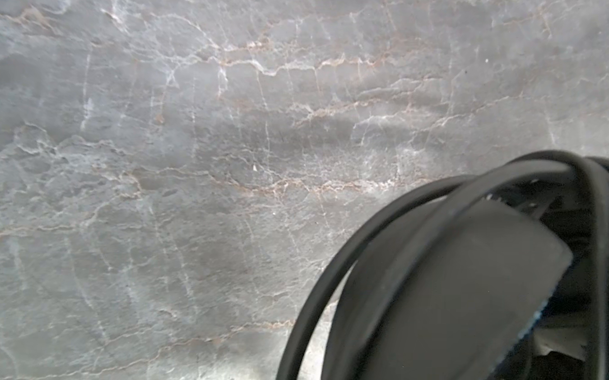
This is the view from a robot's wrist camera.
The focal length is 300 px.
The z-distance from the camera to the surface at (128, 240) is 5.1 in.
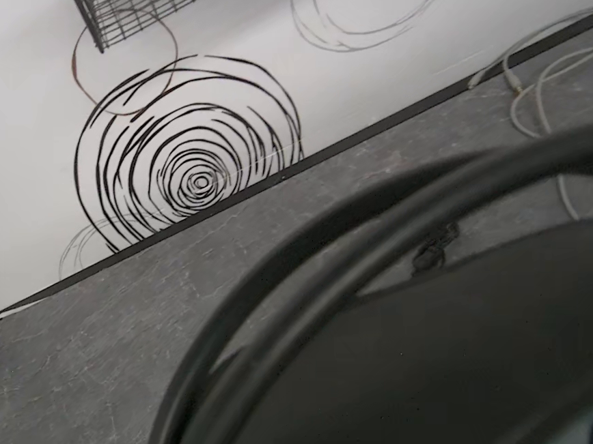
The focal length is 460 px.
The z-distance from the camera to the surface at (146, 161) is 23.3 in.
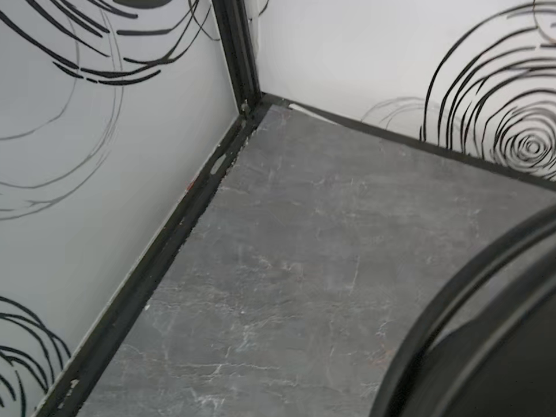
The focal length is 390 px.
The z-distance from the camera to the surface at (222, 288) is 17.6 in.
